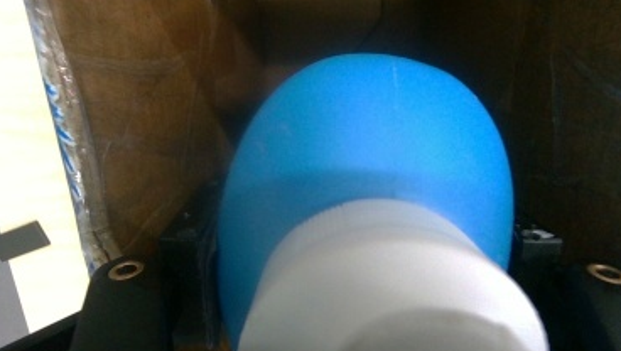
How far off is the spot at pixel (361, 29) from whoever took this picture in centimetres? 20.7 centimeters.
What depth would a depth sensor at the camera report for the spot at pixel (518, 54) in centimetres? 10.3 centimeters.
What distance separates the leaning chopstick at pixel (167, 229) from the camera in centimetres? Not in the image.
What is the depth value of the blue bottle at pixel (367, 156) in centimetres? 7.7 centimeters.
